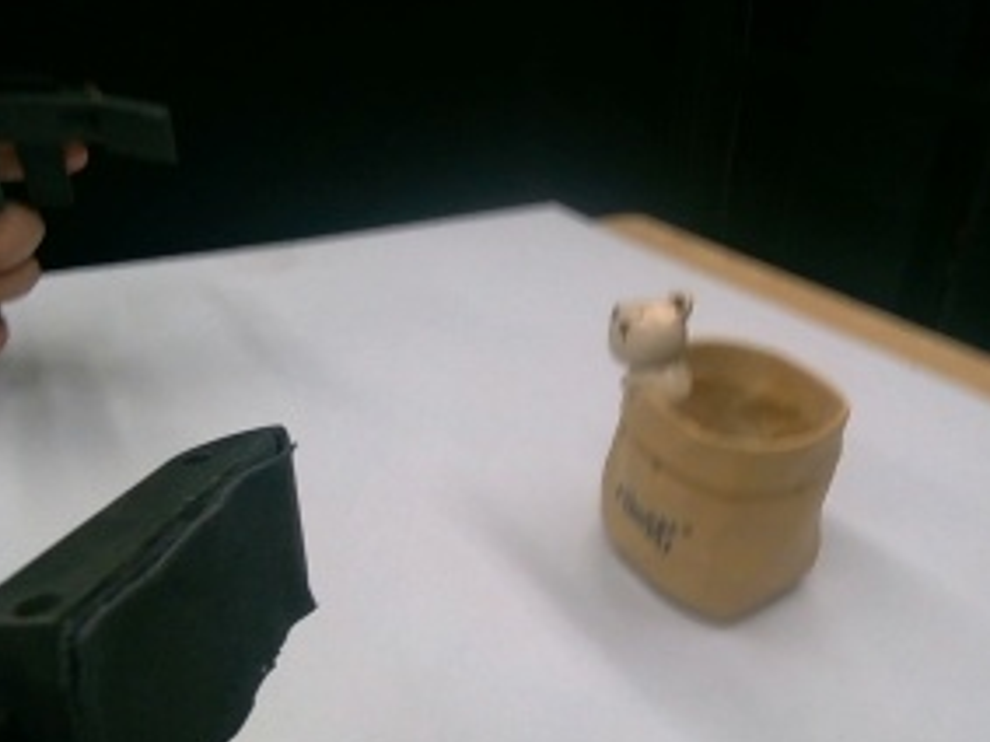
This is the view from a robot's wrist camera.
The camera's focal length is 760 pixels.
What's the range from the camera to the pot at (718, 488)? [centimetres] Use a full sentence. The range from the camera to the pot at (718, 488) is 24.2 cm.
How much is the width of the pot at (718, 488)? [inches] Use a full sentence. Edge to edge, the pot at (718, 488) spans 3.1 in.
